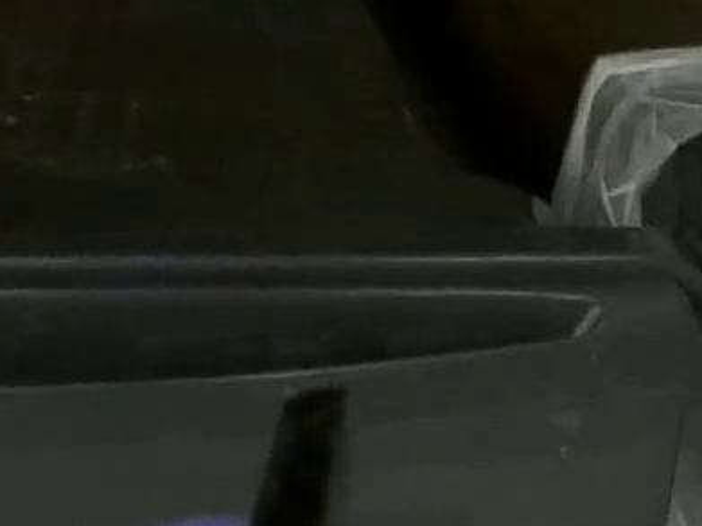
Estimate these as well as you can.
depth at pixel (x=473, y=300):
53cm.
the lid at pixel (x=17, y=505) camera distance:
50cm.
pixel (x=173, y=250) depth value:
54cm.
